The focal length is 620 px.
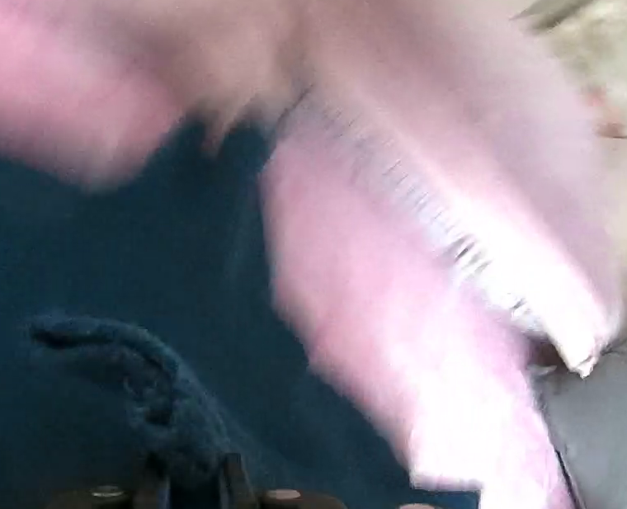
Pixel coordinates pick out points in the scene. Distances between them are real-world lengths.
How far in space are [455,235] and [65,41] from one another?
1.578 ft

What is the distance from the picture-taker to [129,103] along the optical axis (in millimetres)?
415

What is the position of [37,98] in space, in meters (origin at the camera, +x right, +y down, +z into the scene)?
(-0.167, -0.102, 0.350)

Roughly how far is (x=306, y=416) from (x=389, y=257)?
30.7 cm

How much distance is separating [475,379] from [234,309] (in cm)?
41.0

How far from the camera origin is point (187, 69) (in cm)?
43.2

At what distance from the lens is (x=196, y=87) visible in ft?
1.456

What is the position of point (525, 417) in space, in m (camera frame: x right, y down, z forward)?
(0.290, 0.206, 0.773)

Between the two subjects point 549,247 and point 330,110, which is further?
point 549,247

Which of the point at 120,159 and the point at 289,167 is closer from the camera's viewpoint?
the point at 120,159

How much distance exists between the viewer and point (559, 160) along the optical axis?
0.729m

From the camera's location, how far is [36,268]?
0.270m

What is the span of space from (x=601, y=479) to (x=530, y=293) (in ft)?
1.006

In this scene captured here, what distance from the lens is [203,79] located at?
0.440m

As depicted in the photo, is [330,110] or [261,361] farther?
[330,110]

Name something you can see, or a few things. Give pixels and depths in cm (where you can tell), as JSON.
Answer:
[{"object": "garment", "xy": [162, 401]}, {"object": "pillows", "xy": [417, 63], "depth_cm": 55.3}]

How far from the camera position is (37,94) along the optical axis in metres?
0.352

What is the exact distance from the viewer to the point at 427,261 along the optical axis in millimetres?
733
